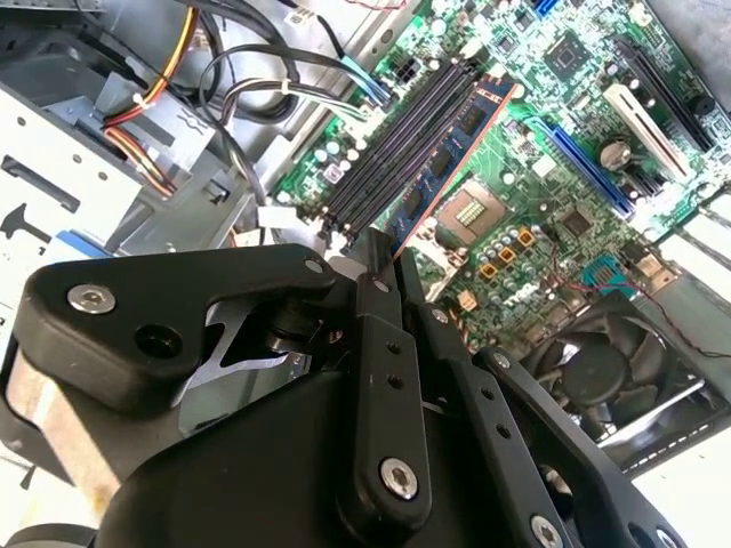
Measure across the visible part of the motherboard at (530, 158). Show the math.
Physical size ≈ 25.2 cm
Edges: (392, 48), (672, 271)
Apparent size = √((672 - 392)² + (271 - 48)²) = 358 px
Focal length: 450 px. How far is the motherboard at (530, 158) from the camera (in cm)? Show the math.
Distance from the camera = focal length · physical size / apparent size = 450 · 25.2 / 358 = 31.7 cm
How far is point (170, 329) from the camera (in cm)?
7.1
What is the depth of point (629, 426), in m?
0.25
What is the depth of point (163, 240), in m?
0.21
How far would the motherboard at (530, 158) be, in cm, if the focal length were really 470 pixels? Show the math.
Distance from the camera = focal length · physical size / apparent size = 470 · 25.2 / 358 = 33.1 cm
